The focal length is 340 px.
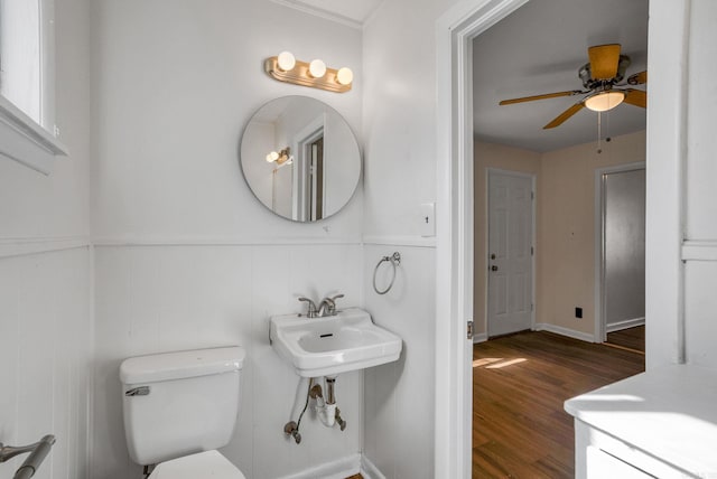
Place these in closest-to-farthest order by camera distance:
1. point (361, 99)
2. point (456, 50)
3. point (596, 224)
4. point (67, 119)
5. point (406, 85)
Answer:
1. point (67, 119)
2. point (456, 50)
3. point (406, 85)
4. point (361, 99)
5. point (596, 224)

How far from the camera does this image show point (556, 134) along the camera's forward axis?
3.75 metres

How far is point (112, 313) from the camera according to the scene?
4.64ft

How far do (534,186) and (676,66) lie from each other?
417cm

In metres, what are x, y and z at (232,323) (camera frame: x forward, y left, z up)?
(1.62, 0.59, -0.40)

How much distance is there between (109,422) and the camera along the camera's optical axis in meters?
1.41

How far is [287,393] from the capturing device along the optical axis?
174 centimetres

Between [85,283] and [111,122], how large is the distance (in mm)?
660

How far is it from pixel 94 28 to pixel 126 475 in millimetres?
1840

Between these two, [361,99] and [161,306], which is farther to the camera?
[361,99]

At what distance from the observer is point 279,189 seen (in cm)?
171

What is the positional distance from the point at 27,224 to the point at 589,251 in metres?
4.81

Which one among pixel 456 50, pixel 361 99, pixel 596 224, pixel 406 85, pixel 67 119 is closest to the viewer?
pixel 67 119

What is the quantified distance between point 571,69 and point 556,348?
2.93 metres

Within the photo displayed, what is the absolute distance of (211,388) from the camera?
139 centimetres

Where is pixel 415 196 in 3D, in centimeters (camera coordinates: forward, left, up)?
(148, -24, 19)

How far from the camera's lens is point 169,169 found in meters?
1.51

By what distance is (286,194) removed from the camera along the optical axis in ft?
5.65

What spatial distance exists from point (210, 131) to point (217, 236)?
1.60 feet

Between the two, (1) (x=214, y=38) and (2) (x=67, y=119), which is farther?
(1) (x=214, y=38)

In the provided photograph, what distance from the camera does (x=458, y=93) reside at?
1.29 meters

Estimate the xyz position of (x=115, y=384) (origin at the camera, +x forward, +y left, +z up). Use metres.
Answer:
(1.42, 1.00, -0.60)

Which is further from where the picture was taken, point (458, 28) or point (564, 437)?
point (564, 437)
